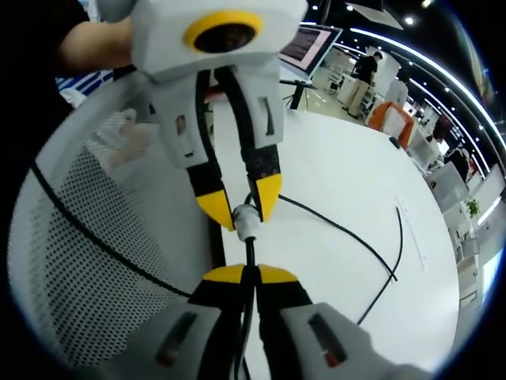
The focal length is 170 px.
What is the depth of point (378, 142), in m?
0.66
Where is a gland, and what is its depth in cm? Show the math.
Location: (244, 218)
Edges: (235, 225), (259, 218)
Apparent span = sqrt((259 - 235)^2 + (225 - 218)^2) = 25 px
True span: about 2.0 cm
Depth = focal length * true span / apparent span = 170 * 2.0 / 25 = 13.6 cm
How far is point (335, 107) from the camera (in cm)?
299.3
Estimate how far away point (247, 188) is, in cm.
32.8
